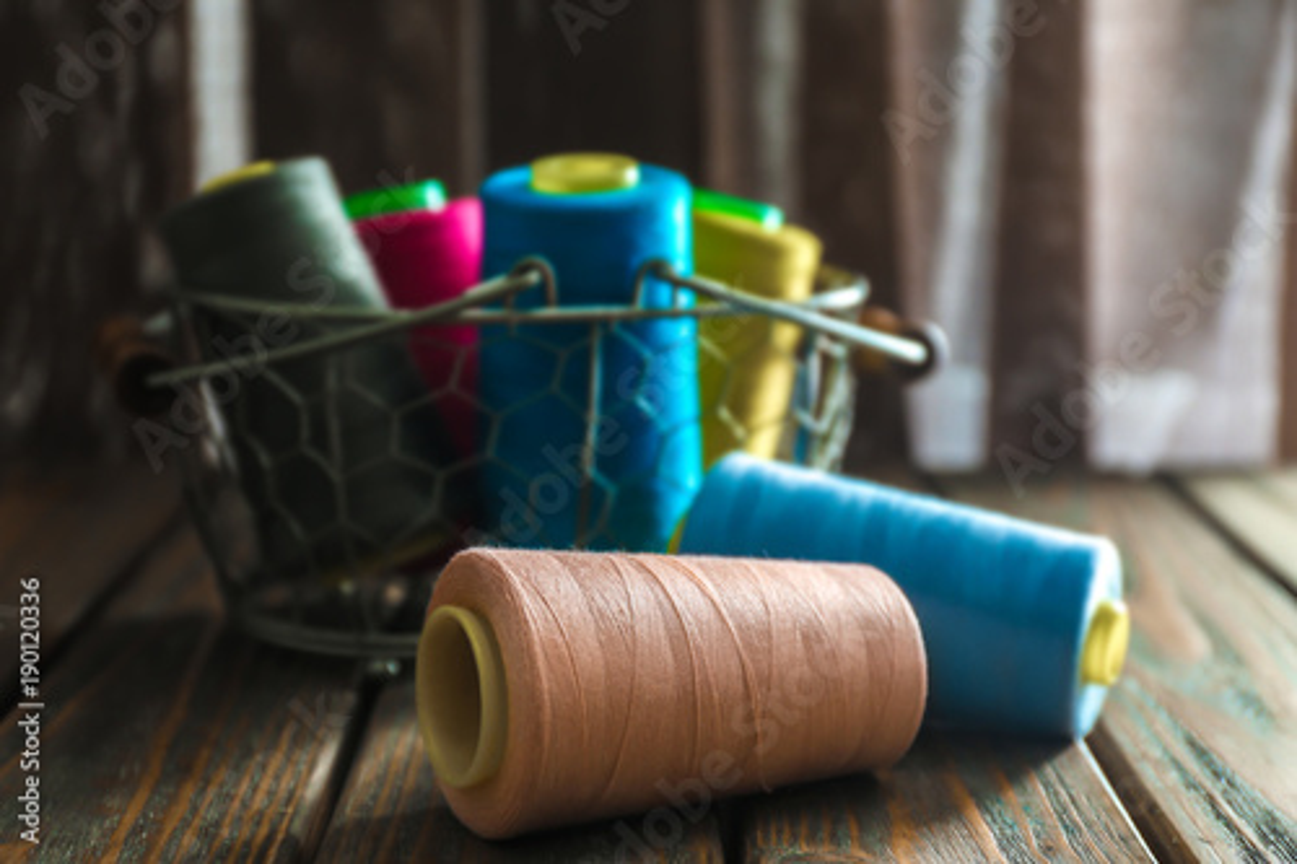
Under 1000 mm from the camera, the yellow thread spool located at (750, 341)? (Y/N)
Y.
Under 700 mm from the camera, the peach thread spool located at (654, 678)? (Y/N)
Y.
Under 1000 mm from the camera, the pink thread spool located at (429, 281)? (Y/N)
Y.
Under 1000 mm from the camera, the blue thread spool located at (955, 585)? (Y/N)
Y.
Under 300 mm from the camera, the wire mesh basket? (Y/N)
N.
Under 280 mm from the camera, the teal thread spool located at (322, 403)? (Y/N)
N.
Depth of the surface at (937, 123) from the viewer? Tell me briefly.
Its depth is about 854 mm.
